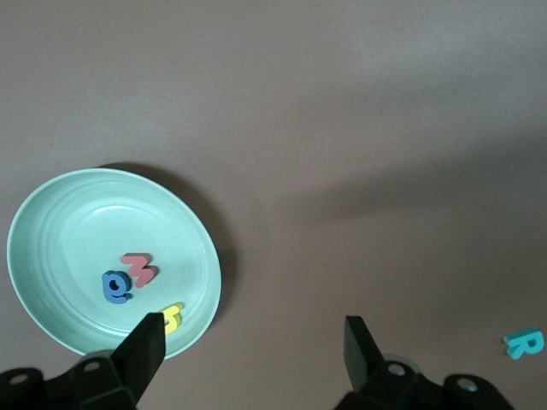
Depth of point x=417, y=356 from the viewer? Reply in plain English.
=> Point x=417, y=356 appears at a camera distance of 35.4 cm.
Depth of point x=352, y=49 from the viewer? Reply in plain English.
=> Point x=352, y=49 appears at a camera distance of 27.3 cm.
Depth of point x=476, y=346 from the viewer? Reply in plain English.
=> Point x=476, y=346 appears at a camera distance of 35.0 cm.
Depth of point x=454, y=360 from the viewer? Reply in plain English.
=> Point x=454, y=360 appears at a camera distance of 35.5 cm.
